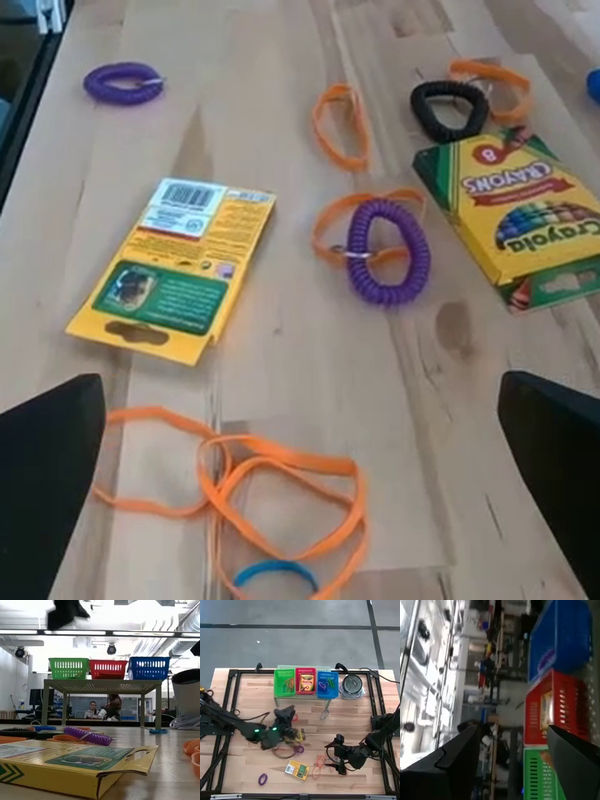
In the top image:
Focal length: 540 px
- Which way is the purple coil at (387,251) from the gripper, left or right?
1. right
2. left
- 1
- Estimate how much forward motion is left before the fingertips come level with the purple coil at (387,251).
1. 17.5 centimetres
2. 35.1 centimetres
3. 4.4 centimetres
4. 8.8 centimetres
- 1
